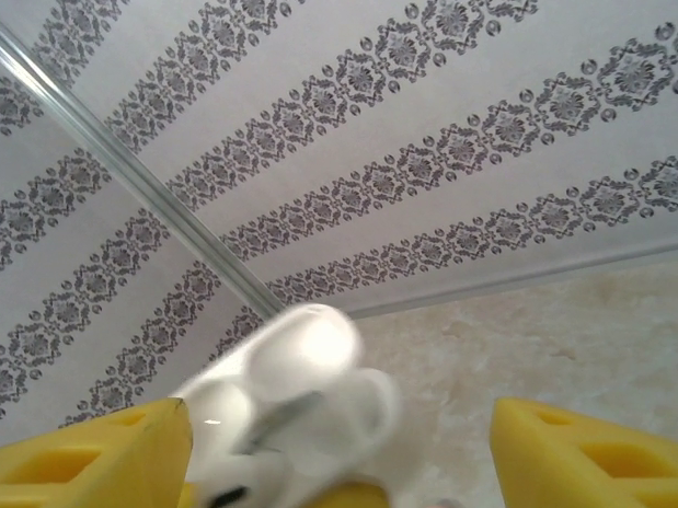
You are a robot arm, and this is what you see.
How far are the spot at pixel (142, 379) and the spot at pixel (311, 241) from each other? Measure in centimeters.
Approximately 35.7 cm.
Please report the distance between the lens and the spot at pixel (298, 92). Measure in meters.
Approximately 0.546 m.
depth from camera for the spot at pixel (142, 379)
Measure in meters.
Approximately 0.697 m.
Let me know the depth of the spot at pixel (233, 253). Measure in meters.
Approximately 0.842 m.
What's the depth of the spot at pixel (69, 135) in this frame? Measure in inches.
Approximately 27.5 in.
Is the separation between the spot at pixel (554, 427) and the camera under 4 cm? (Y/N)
N.
